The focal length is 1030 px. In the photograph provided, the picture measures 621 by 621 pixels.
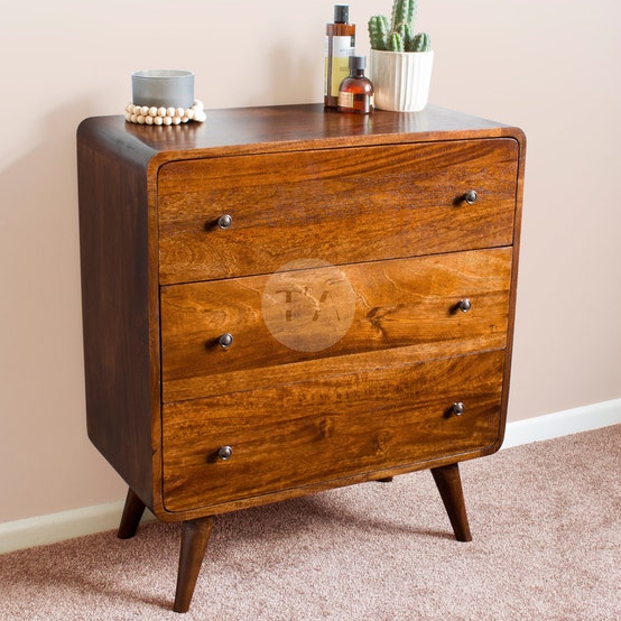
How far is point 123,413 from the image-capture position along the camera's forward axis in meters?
1.80

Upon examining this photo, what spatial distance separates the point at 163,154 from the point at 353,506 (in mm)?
993

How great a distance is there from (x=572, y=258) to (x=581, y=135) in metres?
0.30

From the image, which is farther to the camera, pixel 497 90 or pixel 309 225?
pixel 497 90

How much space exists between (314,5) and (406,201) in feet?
1.64

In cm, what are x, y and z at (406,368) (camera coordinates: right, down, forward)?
(18, 11, 190)

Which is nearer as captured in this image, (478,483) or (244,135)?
(244,135)

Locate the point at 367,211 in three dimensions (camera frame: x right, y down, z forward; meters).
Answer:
(0.10, -0.17, 1.76)

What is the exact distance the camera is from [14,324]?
6.31ft

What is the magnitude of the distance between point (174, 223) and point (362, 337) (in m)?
0.43

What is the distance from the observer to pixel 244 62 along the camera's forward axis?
2.00m

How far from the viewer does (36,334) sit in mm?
1950

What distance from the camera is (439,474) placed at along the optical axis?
2.07 meters

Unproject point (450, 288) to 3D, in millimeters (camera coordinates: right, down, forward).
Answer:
(255, -40, 1889)

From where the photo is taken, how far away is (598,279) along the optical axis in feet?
8.51

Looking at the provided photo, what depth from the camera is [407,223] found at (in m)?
1.81

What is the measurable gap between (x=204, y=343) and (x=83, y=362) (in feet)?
1.40

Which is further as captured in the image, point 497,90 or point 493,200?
point 497,90

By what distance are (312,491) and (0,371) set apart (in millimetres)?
624

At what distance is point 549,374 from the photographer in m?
2.60

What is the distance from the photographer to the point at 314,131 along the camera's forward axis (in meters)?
1.74
